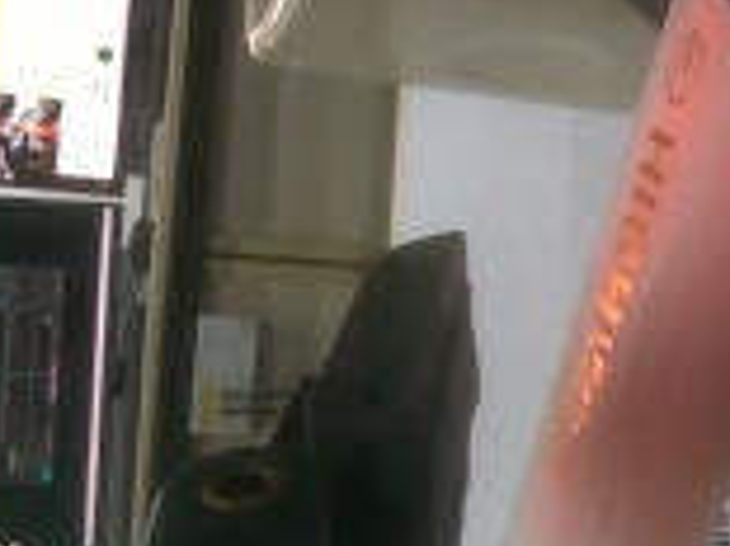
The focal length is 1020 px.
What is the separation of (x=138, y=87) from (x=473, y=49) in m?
1.81

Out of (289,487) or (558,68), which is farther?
(558,68)

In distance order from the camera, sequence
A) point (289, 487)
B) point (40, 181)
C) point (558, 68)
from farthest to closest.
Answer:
point (40, 181) → point (558, 68) → point (289, 487)

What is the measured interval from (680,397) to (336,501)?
34 millimetres

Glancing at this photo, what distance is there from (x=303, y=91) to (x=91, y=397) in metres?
0.67

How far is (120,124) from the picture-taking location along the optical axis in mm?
1903

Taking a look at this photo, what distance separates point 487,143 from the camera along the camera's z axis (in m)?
0.39

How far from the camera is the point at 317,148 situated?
1.64 metres

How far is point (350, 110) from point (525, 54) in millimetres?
1500

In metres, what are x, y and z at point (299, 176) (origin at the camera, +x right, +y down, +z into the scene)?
(-0.095, -0.152, 1.628)

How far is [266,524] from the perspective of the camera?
0.226 feet

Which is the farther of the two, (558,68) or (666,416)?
(558,68)

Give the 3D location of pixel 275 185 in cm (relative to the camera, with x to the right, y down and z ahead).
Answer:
(-13.1, -13.6, 161.8)

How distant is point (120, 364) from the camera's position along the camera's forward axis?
1887mm

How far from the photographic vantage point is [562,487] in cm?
9.9

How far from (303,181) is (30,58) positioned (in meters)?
0.59

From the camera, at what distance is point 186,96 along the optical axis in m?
1.30

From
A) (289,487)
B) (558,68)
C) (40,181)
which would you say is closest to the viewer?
(289,487)

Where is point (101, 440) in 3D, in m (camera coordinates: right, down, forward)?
(-0.447, 0.290, 1.867)

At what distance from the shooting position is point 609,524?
0.310ft

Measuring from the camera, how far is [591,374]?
98 mm

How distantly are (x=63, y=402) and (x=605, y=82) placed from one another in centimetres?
177.7
